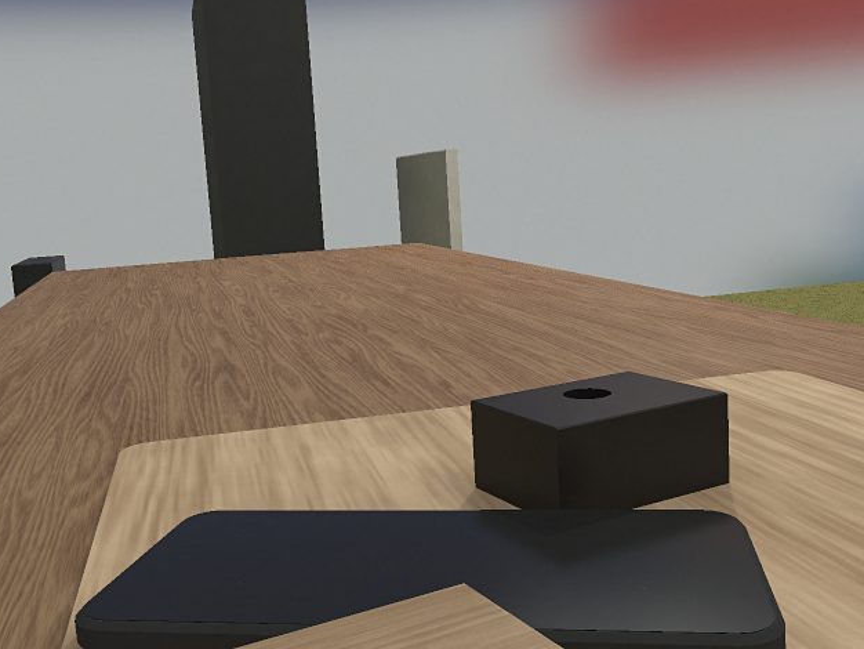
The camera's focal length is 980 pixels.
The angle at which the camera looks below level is 9°.
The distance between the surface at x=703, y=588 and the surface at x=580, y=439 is 7.0 centimetres.
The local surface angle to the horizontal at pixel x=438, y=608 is 0°.
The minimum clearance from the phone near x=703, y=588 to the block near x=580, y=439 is 0.6 centimetres.
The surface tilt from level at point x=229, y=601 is 0°.
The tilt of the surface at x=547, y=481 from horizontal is 90°.
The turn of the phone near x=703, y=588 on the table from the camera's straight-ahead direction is 80°.
